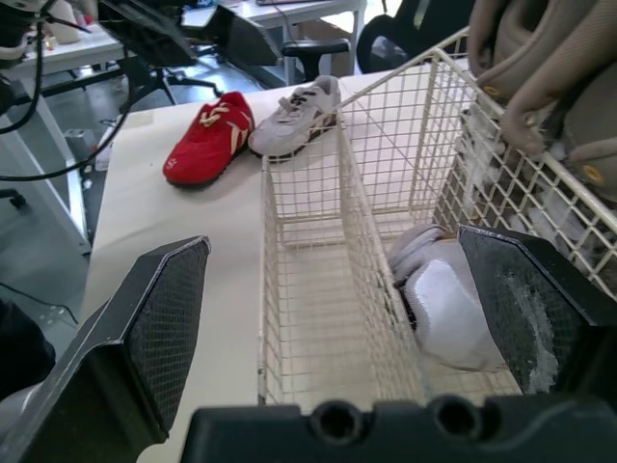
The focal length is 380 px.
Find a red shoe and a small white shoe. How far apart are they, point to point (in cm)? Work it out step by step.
Red shoe: at (215, 139), depth: about 47.6 cm
Small white shoe: at (294, 124), depth: about 49.4 cm
Gap in the image plane: about 10.2 cm
Depth gap = 49.4 - 47.6 = 1.8 cm
Total distance = sqrt(gap in the image plane^2 + depth gap^2) = sqrt(10.2^2 + 1.8^2) = 10.4 cm
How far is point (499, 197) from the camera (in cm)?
21.7
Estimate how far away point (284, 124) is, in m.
0.49
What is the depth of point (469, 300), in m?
0.14
